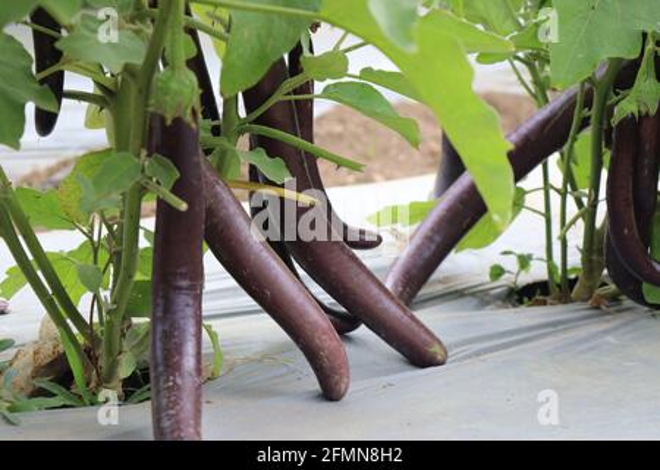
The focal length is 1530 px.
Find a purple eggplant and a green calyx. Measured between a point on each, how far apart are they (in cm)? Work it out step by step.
Purple eggplant: pixel (178, 288), depth ≈ 122.9 cm
Green calyx: pixel (175, 94), depth ≈ 115.7 cm
Difference in the image plane ≈ 14.9 cm
Depth difference = 122.9 − 115.7 = 7.2 cm
Total distance = √(difference in the image plane² + depth difference²) = √(14.9² + 7.2²) = 16.5 cm
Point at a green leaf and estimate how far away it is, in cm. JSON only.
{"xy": [373, 107], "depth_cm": 134.0}
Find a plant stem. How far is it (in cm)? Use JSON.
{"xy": [594, 188], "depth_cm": 178.2}
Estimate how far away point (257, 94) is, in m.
1.430
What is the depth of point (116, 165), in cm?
116.8
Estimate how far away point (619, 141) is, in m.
1.680
